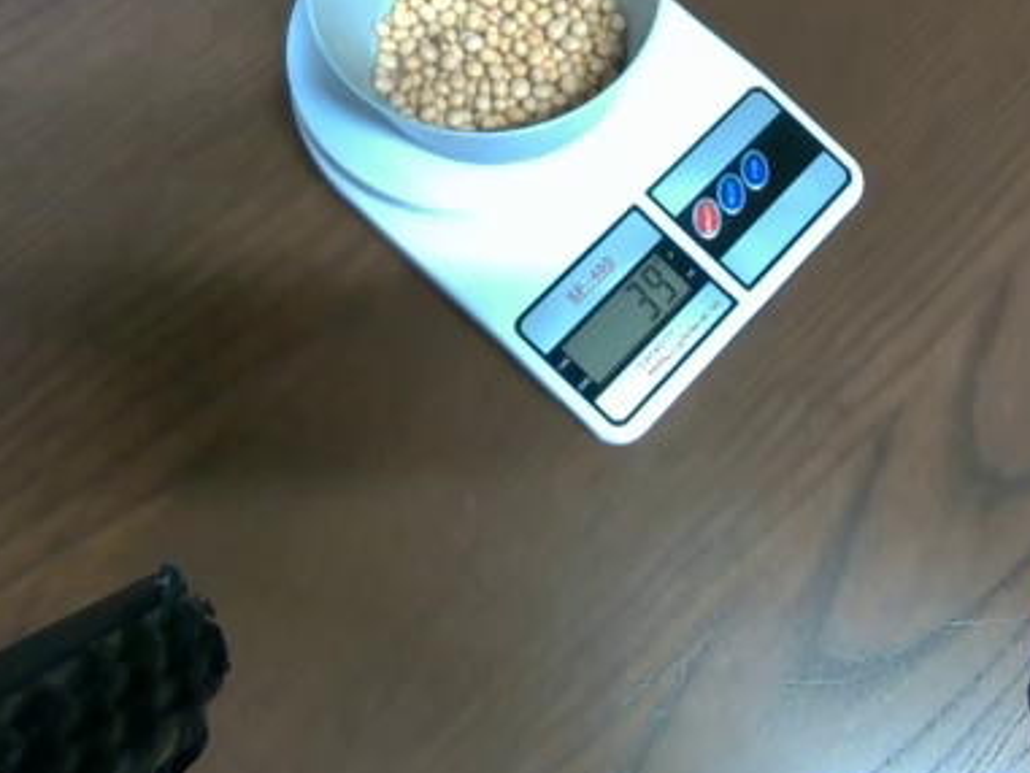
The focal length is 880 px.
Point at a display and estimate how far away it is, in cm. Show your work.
Location: (655, 290)
Opposite edges: (580, 365), (674, 272)
Size in pixels = sqrt((674 - 580)**2 + (365 - 272)**2) = 132 px
Actual size ~ 5.1 cm
Depth = focal length * actual size / size in pixels = 880 * 5.1 / 132 = 34.0 cm
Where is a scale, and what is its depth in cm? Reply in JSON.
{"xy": [612, 250], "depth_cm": 33.6}
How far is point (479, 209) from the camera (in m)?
0.32
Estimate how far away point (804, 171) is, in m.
0.35
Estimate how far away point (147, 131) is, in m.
0.36
